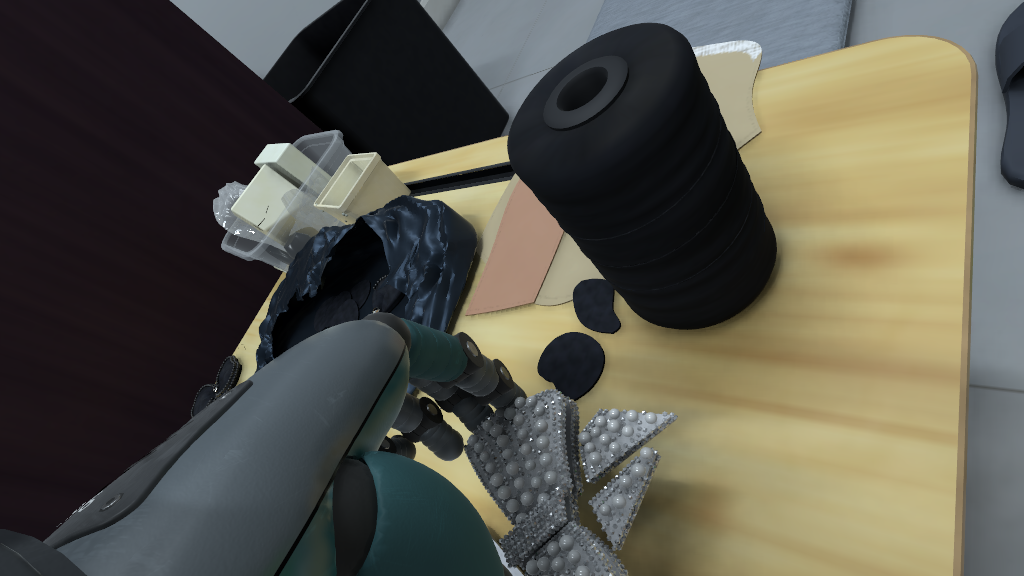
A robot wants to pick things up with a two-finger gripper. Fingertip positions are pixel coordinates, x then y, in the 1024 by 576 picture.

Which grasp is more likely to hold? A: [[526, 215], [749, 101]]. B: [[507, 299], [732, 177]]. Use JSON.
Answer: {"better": "A", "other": "slips"}

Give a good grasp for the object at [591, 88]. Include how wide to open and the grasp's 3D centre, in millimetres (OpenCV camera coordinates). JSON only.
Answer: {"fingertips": [[527, 220], [734, 76]], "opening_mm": 90, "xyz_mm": [42, -51, 186]}

